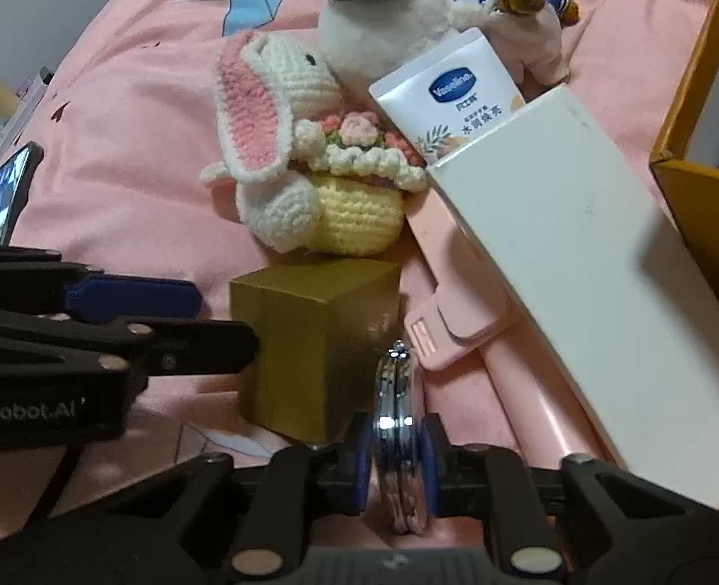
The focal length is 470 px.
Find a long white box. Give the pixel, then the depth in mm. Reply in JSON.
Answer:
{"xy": [591, 278], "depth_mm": 133}

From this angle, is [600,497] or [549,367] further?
[549,367]

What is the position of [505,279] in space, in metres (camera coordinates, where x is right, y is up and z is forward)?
(0.044, 0.004, 0.140)

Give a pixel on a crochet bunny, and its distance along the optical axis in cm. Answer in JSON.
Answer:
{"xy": [280, 138], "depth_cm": 17.0}

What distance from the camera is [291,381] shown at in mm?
160

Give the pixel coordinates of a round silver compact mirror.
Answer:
(397, 418)

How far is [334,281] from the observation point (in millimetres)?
171

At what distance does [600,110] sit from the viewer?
0.641 ft

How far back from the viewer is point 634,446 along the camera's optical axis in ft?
0.412

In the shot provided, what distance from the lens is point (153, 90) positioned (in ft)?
0.752

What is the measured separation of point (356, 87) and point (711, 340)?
0.174 metres

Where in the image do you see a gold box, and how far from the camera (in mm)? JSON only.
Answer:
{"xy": [311, 335], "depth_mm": 154}

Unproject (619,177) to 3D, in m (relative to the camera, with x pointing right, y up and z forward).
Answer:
(0.082, 0.038, 0.134)

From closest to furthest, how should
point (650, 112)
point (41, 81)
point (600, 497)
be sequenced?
point (600, 497) < point (650, 112) < point (41, 81)

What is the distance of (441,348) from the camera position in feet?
0.600

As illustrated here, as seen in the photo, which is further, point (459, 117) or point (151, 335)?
point (459, 117)

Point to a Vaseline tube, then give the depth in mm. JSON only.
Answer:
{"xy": [451, 94], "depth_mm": 188}

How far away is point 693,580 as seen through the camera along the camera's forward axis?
0.041 metres

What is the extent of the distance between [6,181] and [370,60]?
0.717 feet

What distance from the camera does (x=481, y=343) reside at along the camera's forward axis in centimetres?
17.7

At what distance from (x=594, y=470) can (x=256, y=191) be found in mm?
146
